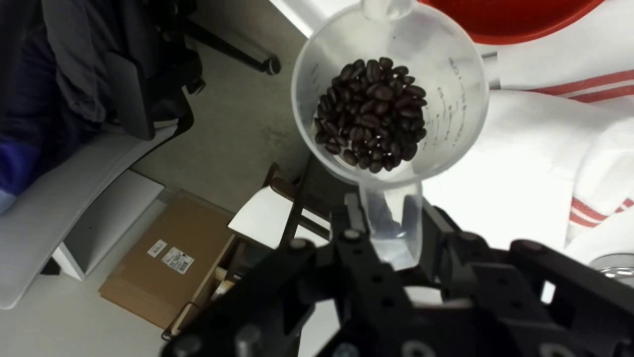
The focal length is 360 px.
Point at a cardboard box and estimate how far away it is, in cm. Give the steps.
Position in the image: (159, 278)
Opposite edges: (136, 314), (222, 209)
Apparent size = sqrt((222 - 136)^2 + (314 - 209)^2) = 136 px
True size: about 84.1 cm
Distance = focal length * true size / apparent size = 360 * 84.1 / 136 = 222.6 cm
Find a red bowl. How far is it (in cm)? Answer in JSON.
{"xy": [501, 21], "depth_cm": 33.9}
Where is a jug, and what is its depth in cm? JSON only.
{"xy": [399, 30], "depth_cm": 16.7}
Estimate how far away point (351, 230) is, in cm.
12.9
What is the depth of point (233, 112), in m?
1.834
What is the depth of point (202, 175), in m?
2.389
